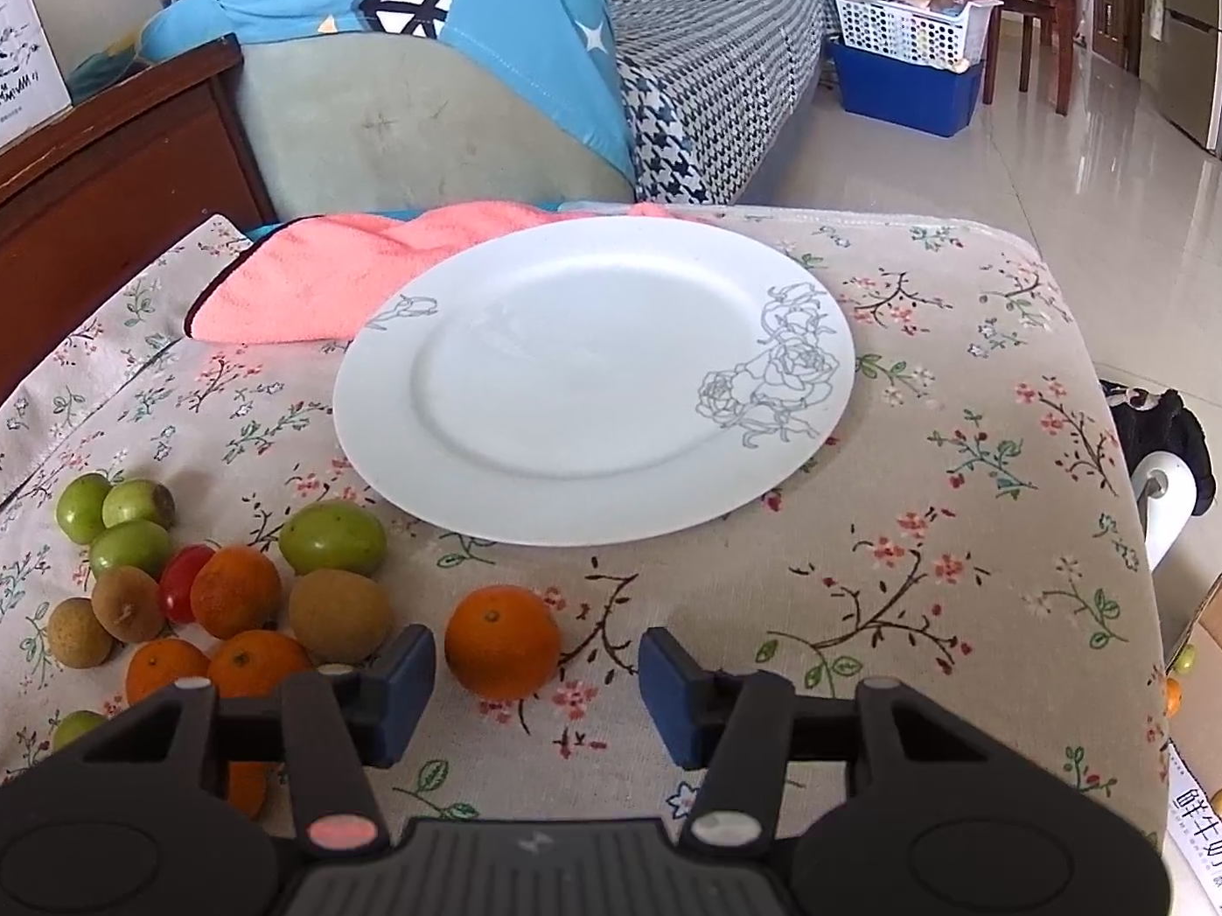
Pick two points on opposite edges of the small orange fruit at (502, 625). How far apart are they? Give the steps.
Physical size ≈ 2.9 cm
Opposite edges: (502, 585), (502, 700)
Size in pixels = 700 − 585 = 115 px
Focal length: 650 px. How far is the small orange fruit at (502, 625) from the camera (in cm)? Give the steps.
Distance = focal length × physical size ÷ size in pixels = 650 × 2.9 ÷ 115 = 16.4 cm
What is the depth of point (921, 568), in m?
0.170
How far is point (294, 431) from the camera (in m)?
0.274
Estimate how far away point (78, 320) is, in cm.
36.9
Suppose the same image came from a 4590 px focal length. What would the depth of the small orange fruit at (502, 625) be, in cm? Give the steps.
Distance = focal length × physical size ÷ size in pixels = 4590 × 2.9 ÷ 115 = 115.7 cm
